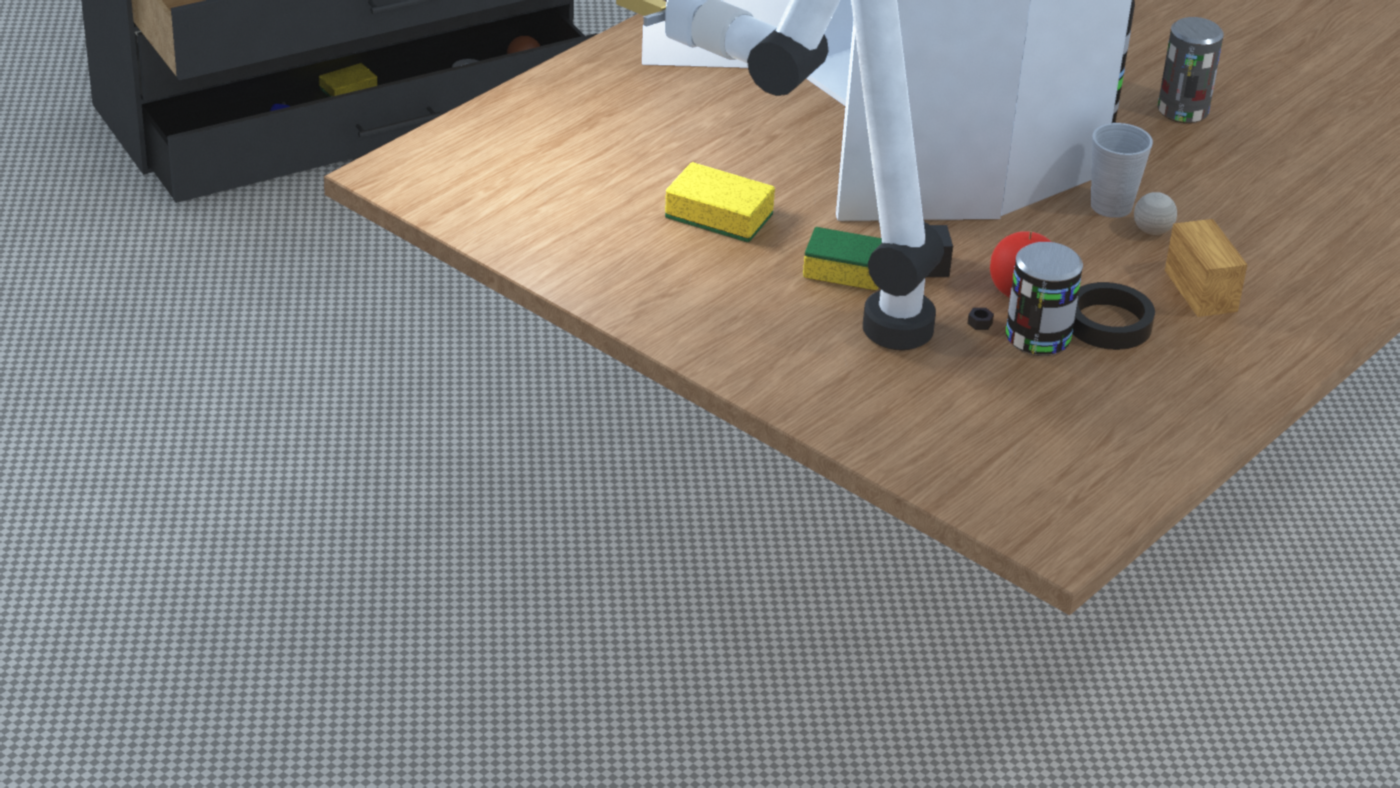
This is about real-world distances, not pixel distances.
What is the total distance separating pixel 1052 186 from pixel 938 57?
27.8cm

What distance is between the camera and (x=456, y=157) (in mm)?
3256

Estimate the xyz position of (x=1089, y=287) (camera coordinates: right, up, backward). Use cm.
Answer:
(44.7, 12.2, -305.4)

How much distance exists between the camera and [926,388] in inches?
115.20

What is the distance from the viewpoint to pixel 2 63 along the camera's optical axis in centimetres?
519.0

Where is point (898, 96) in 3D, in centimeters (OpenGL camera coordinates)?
(21.1, 31.6, -282.7)

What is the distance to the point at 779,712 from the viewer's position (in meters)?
3.85

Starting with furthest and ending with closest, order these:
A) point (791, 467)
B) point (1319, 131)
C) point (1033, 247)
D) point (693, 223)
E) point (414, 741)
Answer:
point (791, 467)
point (414, 741)
point (1319, 131)
point (693, 223)
point (1033, 247)

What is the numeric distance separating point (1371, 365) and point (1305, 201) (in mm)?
1411

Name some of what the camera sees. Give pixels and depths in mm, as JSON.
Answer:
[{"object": "ball", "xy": [1155, 213], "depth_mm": 3156}]

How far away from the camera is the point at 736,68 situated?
345.7cm

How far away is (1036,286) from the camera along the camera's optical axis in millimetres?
2926

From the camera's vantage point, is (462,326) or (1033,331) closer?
(1033,331)

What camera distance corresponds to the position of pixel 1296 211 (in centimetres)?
324.6

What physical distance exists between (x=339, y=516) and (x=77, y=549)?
401 mm

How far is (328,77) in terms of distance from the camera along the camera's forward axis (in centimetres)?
512.4

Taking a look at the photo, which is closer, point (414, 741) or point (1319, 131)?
point (1319, 131)

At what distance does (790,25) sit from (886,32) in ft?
0.34
